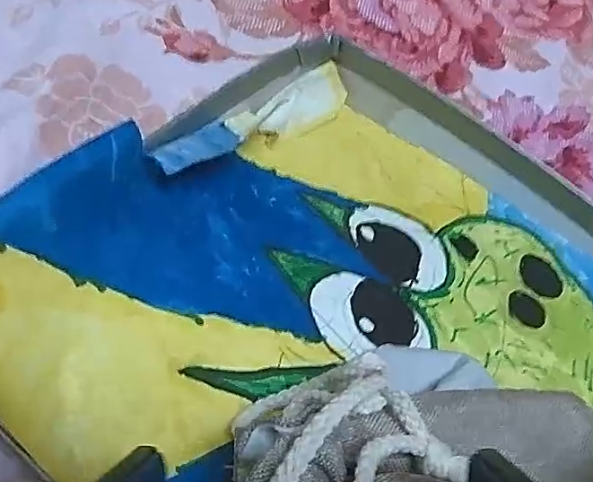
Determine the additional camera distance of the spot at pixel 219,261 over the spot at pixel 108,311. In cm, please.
About 3.6 centimetres.
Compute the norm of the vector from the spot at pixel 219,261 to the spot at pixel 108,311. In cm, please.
About 5.3 centimetres.
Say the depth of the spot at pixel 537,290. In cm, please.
About 30.1 centimetres.
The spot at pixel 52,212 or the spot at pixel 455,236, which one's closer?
The spot at pixel 52,212.
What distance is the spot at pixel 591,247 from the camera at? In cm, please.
About 31.5 centimetres.
